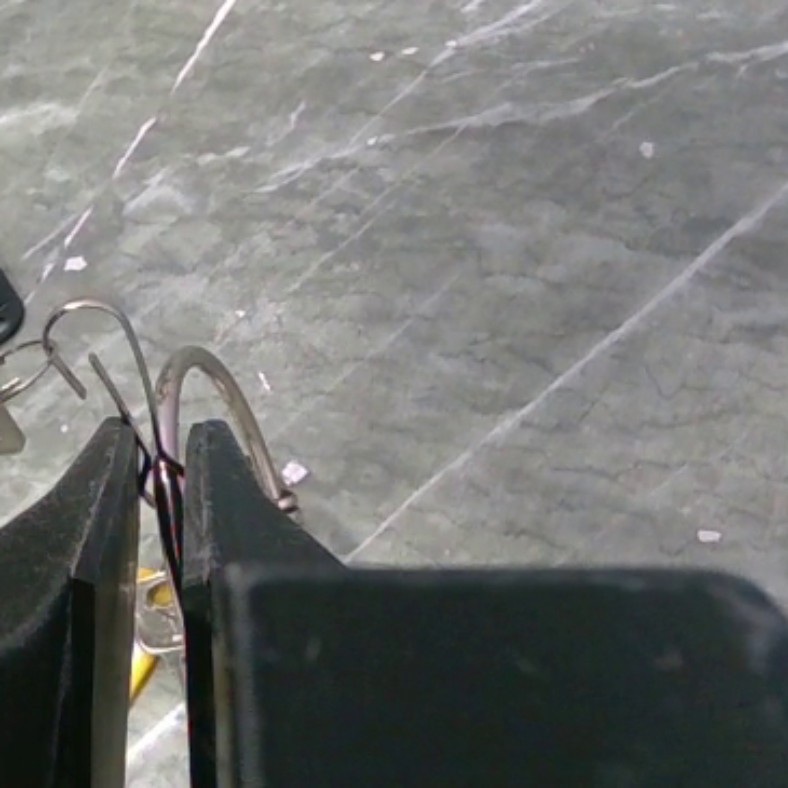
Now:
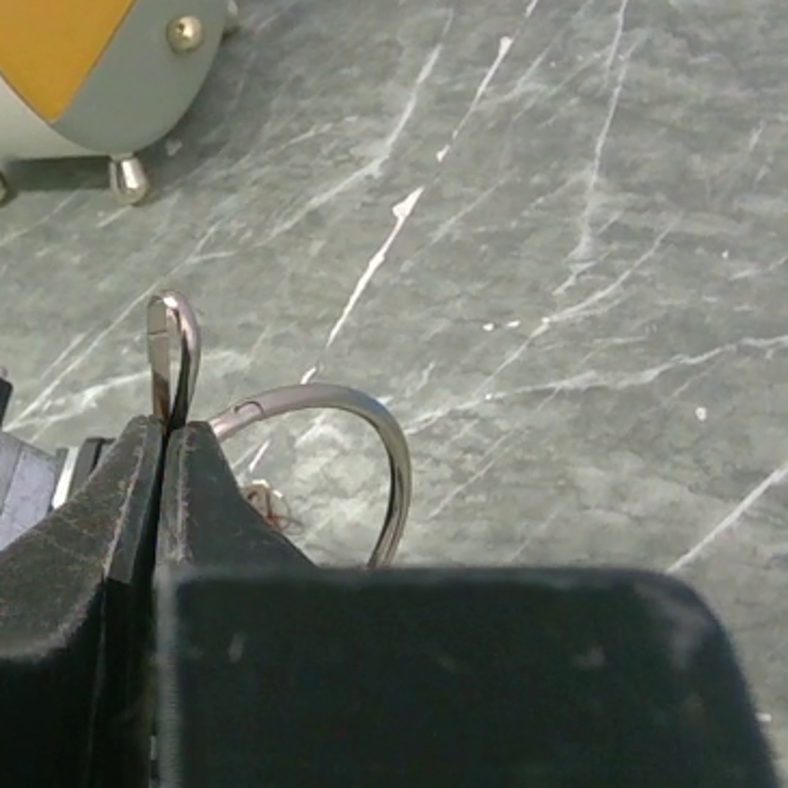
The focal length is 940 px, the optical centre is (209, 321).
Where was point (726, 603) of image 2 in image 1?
[670, 391]
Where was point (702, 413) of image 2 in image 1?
[649, 149]
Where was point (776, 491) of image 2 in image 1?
[741, 243]
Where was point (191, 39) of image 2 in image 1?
out of view
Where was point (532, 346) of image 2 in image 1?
[431, 77]
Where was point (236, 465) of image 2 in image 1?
[49, 240]
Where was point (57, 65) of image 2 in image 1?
out of view
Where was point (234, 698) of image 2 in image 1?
on the gripper
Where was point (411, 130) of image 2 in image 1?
out of view
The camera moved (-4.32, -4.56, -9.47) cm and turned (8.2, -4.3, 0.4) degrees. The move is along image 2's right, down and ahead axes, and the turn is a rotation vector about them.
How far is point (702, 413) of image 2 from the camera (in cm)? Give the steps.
Match in image 1: (649, 149)
Lens distortion: small
Without the rotation = (649, 149) rotated by (-8.2, 4.3, -0.4) degrees = (729, 278)
Shift in y = 278 − 413 = -135 px
Pixels from centre = 278 − 321 = -43 px
Depth = (focal length × move down − pixels from centre × move ahead) ÷ shift = (940 × (-4.56) − (-43) × (-9.47)) ÷ (-135) = (-4286.4 − 407.21) ÷ (-135) = -4693.61 ÷ (-135) = 34.8 cm
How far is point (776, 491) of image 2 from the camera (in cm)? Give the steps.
Match in image 1: (741, 243)
Lens distortion: small
Without the rotation = (741, 243) rotated by (-8.2, 4.3, -0.4) degrees = (837, 373)
Shift in y = 373 − 491 = -118 px
Pixels from centre = 373 − 321 = 52 px
Depth = (focal length × move down − pixels from centre × move ahead) ÷ shift = (940 × (-4.56) − 52 × (-9.47)) ÷ (-118) = (-4286.4 − (-492.44)) ÷ (-118) = -3793.96 ÷ (-118) = 32.2 cm
